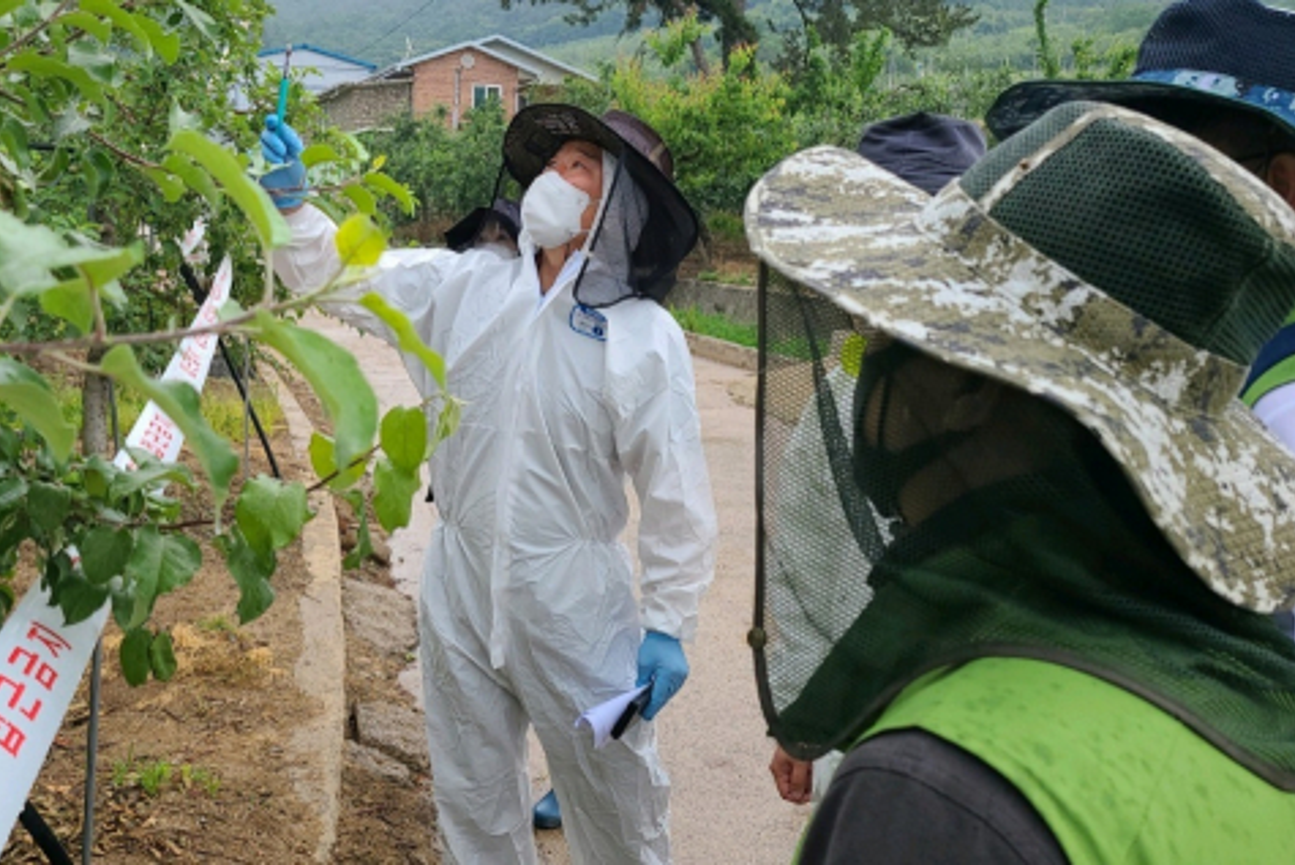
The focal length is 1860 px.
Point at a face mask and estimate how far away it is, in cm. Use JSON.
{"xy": [871, 446], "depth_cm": 137.8}
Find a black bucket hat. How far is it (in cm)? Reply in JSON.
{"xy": [636, 162], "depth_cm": 248.3}
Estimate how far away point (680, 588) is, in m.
2.430
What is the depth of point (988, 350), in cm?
121.6
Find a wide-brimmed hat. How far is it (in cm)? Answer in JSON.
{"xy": [1091, 312], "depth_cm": 123.6}
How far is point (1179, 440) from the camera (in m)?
1.225
